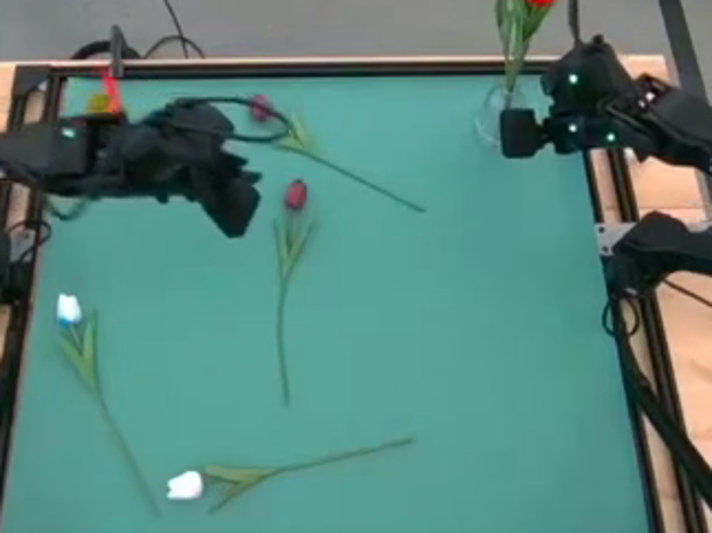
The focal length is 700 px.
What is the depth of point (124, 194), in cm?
73.6
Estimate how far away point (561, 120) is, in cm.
90.5
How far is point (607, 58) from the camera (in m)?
0.792
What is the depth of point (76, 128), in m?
0.695
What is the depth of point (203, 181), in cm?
79.9
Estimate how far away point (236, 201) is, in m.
0.761
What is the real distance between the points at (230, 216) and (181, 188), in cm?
6.5
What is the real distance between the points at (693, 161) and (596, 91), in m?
0.129
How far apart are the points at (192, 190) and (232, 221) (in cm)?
6.4
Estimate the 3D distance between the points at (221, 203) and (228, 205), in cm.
1.1
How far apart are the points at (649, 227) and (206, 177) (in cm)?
58.0
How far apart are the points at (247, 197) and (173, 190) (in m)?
0.085
